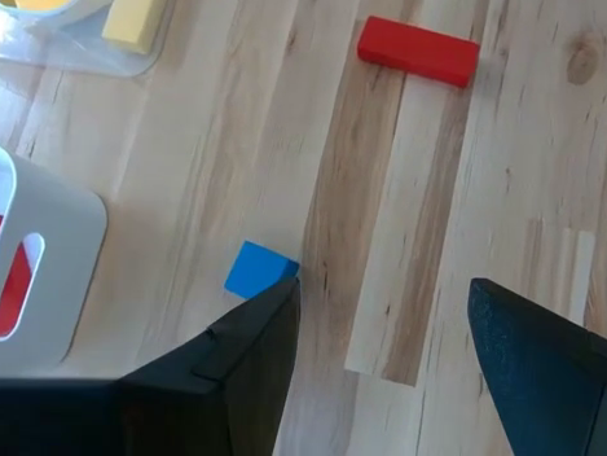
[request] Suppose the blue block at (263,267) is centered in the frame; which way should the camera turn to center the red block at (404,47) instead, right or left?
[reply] right
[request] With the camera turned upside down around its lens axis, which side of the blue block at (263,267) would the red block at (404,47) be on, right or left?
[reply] left
